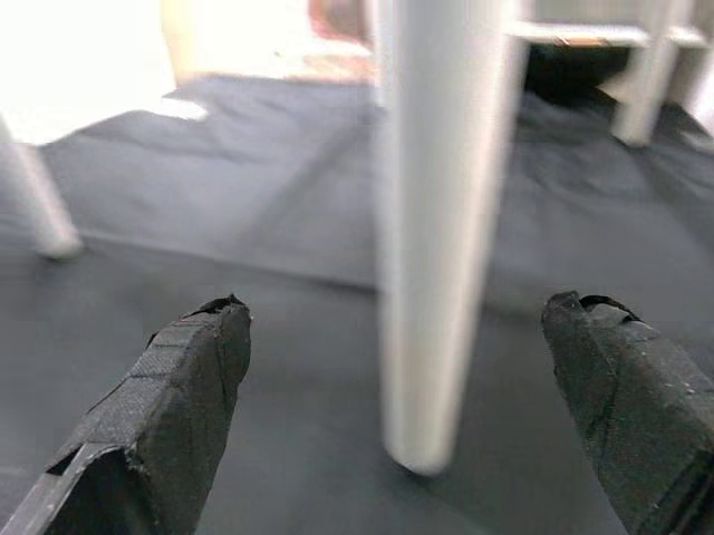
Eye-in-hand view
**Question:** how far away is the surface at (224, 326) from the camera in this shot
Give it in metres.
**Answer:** 0.090

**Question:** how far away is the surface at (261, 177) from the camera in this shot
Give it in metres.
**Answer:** 0.474

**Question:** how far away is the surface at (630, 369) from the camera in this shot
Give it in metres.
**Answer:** 0.074

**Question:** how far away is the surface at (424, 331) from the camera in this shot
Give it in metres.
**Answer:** 0.159

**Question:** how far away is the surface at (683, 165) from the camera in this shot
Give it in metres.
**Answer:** 0.494

